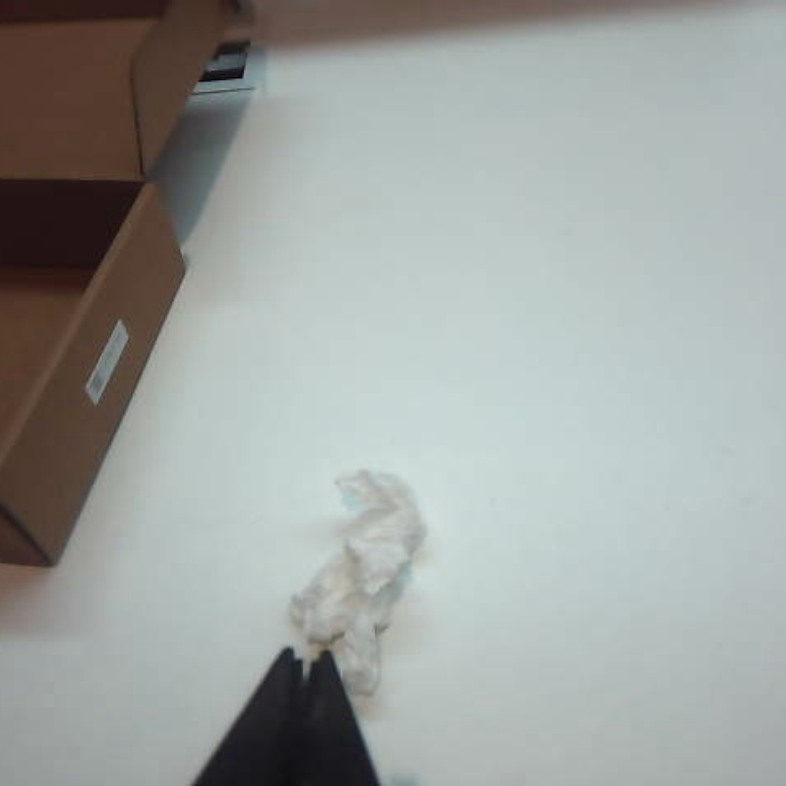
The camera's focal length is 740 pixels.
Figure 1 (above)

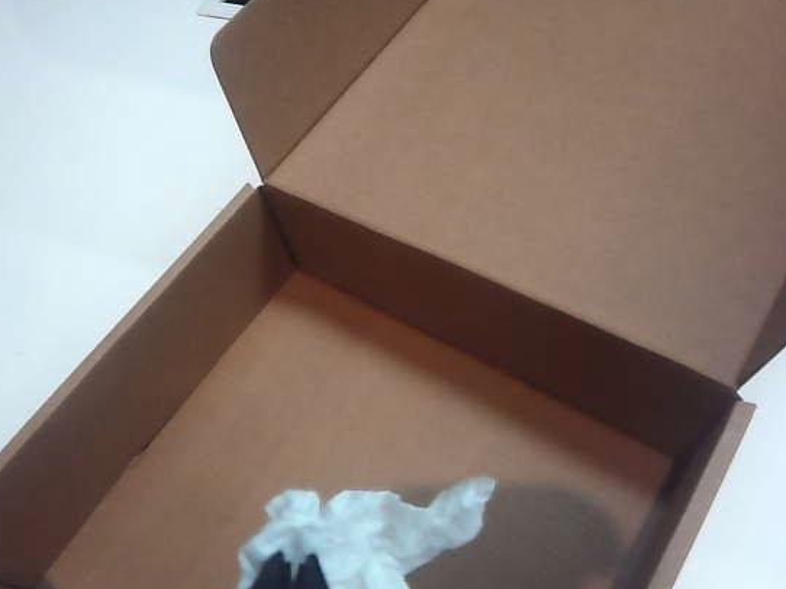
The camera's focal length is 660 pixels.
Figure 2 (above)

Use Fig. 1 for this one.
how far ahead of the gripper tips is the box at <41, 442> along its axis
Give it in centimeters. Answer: 18.0
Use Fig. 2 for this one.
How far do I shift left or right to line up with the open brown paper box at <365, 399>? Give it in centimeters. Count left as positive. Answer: -0.8
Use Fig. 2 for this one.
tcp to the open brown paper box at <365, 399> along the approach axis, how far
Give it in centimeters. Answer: 16.2
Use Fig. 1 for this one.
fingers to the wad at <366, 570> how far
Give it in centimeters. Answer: 21.0
